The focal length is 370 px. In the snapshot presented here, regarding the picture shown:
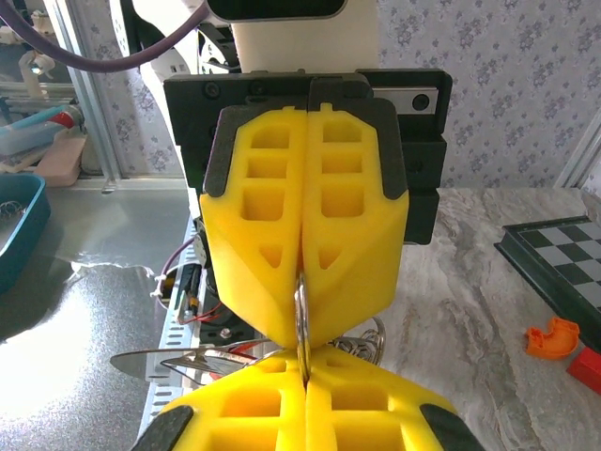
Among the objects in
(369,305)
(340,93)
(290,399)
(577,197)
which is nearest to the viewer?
(290,399)

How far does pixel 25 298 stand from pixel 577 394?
72.8 cm

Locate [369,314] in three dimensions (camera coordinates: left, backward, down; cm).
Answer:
(-1.7, -9.4, 2.3)

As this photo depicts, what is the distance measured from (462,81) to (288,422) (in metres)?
0.774

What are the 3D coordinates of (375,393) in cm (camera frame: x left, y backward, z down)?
(-1.4, -7.1, 3.3)

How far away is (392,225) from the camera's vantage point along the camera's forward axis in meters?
0.083

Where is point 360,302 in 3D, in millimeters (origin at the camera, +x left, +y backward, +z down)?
(-14, -87, 18)

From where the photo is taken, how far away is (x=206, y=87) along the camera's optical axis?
0.125m

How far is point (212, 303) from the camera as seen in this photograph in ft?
1.658

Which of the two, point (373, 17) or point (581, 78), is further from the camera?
point (581, 78)

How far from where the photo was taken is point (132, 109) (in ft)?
2.241

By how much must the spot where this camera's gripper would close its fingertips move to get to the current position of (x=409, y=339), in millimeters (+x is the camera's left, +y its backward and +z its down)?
(-143, -395, 116)

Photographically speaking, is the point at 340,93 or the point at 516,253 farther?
the point at 516,253

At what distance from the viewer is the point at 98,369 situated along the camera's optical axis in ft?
1.424

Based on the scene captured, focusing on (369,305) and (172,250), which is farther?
(172,250)

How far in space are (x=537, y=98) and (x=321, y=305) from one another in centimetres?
85.6

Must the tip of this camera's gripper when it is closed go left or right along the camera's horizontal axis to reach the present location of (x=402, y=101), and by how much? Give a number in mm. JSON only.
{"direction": "right", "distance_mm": 36}

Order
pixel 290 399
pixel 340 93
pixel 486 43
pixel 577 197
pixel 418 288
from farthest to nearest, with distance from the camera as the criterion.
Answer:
pixel 577 197 > pixel 486 43 > pixel 418 288 > pixel 340 93 > pixel 290 399

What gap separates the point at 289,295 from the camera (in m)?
0.075

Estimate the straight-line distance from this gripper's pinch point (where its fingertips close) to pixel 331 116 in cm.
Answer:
6.8

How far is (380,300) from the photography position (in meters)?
0.095

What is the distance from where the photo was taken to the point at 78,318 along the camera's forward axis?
1.589 ft

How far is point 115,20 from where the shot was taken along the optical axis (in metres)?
0.399

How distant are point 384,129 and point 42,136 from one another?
920mm

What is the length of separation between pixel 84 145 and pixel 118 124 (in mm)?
146

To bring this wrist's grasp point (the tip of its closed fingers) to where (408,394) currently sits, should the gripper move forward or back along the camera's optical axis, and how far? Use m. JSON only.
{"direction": "back", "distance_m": 0.027}
